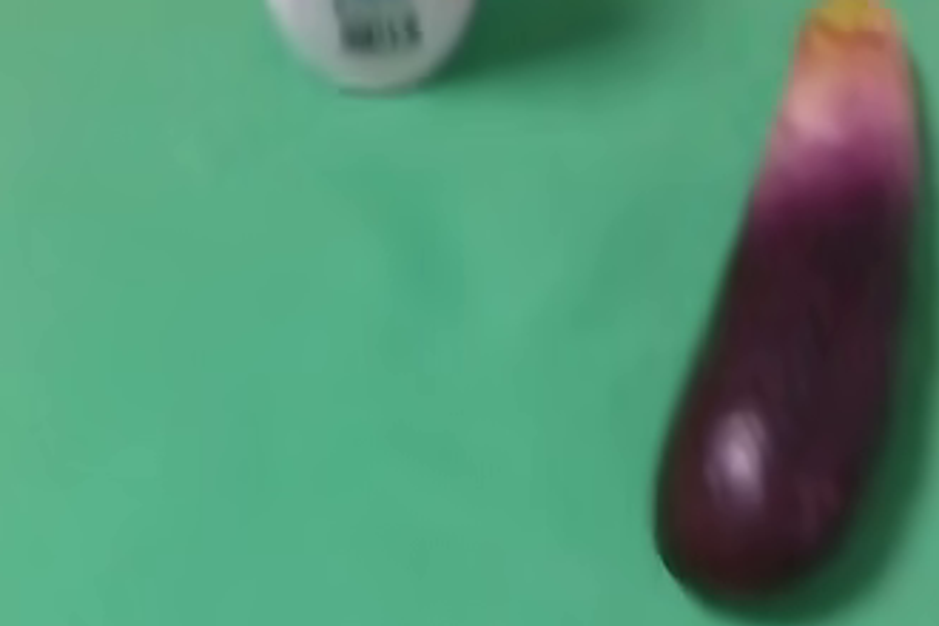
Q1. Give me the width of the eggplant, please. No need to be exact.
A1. around 4 cm

